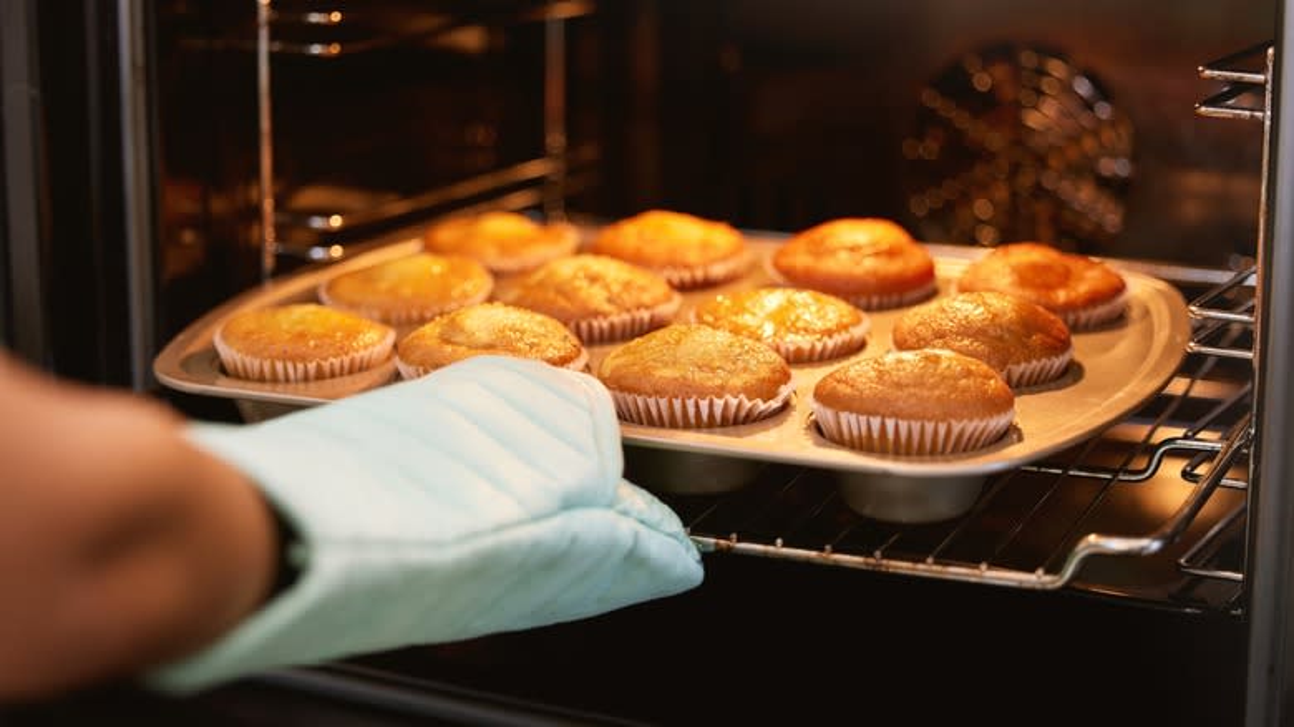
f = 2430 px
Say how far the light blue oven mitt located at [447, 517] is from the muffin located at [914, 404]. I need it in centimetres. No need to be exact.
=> 26 centimetres.
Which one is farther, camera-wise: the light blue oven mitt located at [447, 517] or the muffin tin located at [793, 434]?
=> The muffin tin.
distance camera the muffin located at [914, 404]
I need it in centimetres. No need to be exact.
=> 91 centimetres.
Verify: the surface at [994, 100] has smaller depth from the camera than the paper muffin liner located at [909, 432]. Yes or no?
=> No.
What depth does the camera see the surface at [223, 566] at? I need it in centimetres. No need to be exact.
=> 63 centimetres.
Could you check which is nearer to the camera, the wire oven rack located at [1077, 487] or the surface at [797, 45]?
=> The wire oven rack located at [1077, 487].
